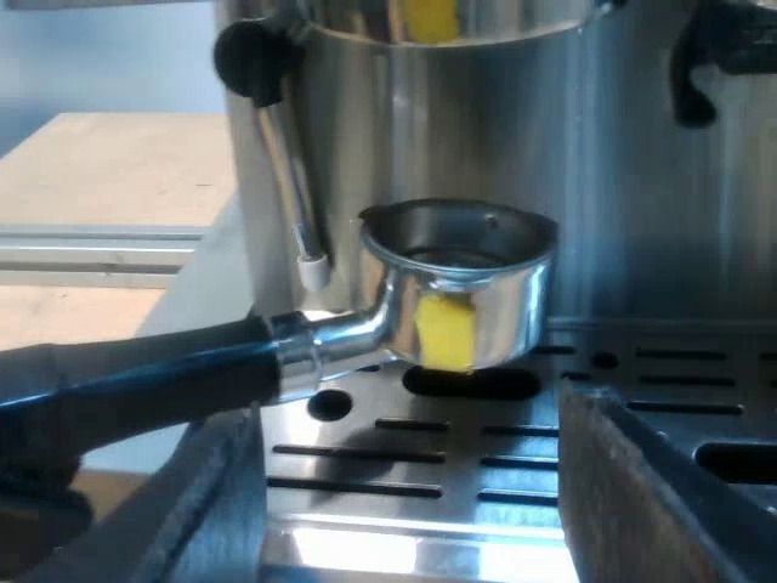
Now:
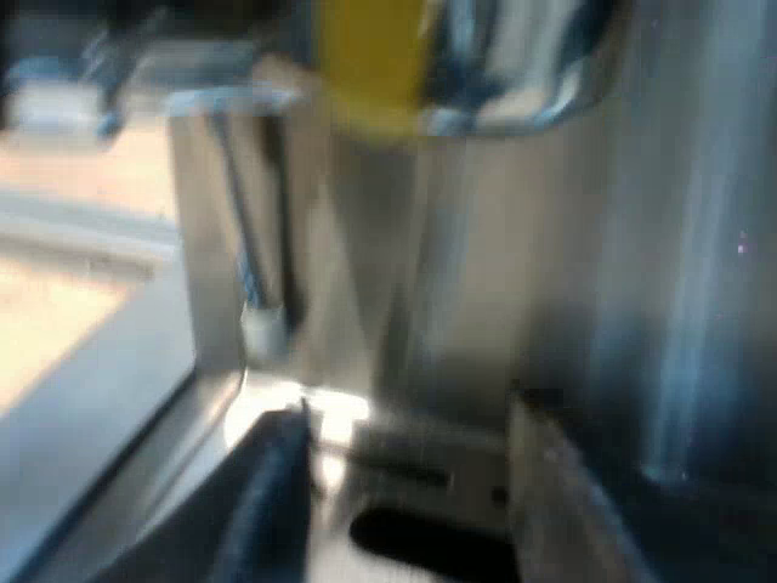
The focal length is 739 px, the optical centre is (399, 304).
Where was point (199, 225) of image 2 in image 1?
[257, 201]
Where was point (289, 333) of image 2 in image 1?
[330, 269]
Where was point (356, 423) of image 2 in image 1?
hidden
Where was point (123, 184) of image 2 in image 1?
[102, 201]
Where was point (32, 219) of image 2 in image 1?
[39, 238]
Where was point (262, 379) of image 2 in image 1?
[309, 308]
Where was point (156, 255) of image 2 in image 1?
[166, 250]
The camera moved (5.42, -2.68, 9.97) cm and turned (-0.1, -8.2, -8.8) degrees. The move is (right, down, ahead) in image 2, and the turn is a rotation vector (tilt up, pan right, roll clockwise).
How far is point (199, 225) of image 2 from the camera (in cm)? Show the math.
In image 1: (257, 201)
Lens distortion: small
Without the rotation = (257, 201) rotated by (0.1, 8.2, 8.8) degrees = (381, 189)
Parallax in x = 381 - 199 = 182 px
Pixels from centre = 381 - 399 = -18 px
Depth = (focal length * move right - pixels from centre * move ahead) / parallax = (739 * 5.42 - (-18) * 9.97) / 182 = (4005.38 - (-179.46)) / 182 = 4184.84 / 182 = 23.0 cm
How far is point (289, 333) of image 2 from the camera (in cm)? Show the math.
In image 1: (330, 269)
Lens distortion: small
Without the rotation = (330, 269) rotated by (0.1, 8.2, 8.8) degrees = (442, 266)
Parallax in x = 442 - 289 = 153 px
Pixels from centre = 442 - 399 = 43 px
Depth = (focal length * move right - pixels from centre * move ahead) / parallax = (739 * 5.42 - 43 * 9.97) / 153 = (4005.38 - 428.71) / 153 = 3576.67 / 153 = 23.4 cm
